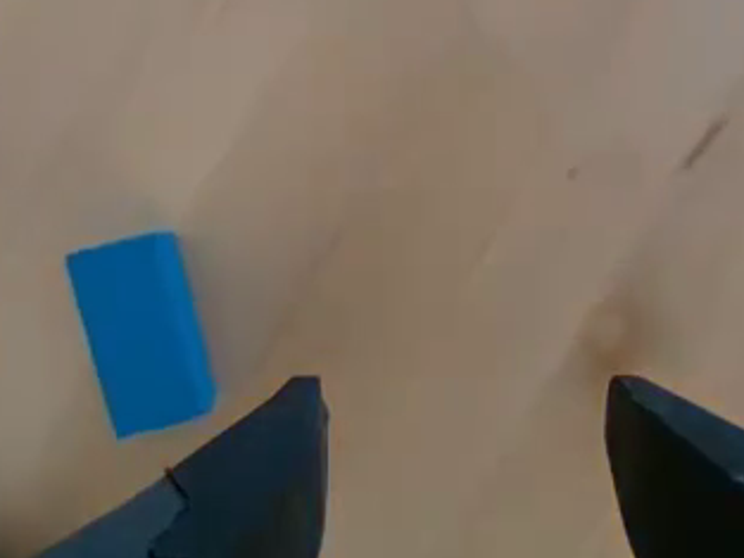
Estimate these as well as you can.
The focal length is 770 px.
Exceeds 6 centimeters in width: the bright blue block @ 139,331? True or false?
false

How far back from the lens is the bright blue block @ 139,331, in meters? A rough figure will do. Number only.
0.24

